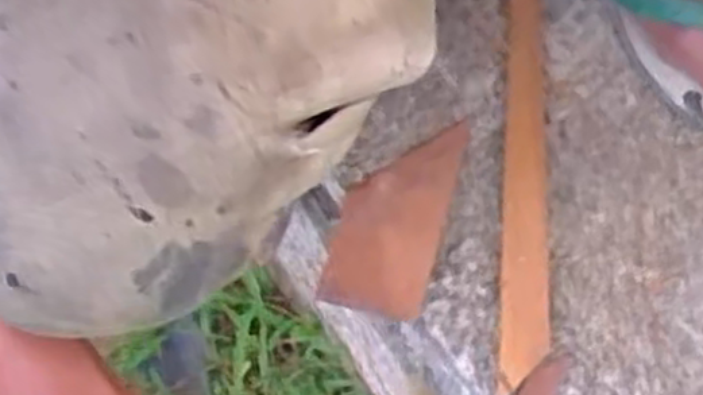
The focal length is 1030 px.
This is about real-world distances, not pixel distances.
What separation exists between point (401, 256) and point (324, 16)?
0.33 meters

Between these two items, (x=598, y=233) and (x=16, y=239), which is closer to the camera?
(x=16, y=239)

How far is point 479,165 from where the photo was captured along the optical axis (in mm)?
637

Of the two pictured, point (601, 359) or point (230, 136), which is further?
point (601, 359)

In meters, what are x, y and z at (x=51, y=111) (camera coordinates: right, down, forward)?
(-0.067, -0.019, 0.238)

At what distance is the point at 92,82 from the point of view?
0.783 ft

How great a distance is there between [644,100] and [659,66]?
24mm

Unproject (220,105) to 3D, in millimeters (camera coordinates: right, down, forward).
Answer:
(-31, -22, 250)

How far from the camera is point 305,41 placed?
279 mm

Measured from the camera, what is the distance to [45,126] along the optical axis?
23.8cm

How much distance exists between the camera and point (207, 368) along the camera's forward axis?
115.8 centimetres

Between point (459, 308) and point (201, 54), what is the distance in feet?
1.24

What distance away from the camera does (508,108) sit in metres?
0.65

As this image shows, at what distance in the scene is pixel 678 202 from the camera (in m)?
0.62

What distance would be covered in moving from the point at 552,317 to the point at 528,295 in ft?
0.07

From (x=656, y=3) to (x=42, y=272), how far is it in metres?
0.47

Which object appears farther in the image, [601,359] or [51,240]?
[601,359]

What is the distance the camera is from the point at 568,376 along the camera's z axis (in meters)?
0.58

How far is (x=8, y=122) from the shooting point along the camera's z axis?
0.24 m

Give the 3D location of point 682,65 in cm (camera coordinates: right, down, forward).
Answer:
(20.1, -8.0, 62.2)

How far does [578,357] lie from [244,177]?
375 mm
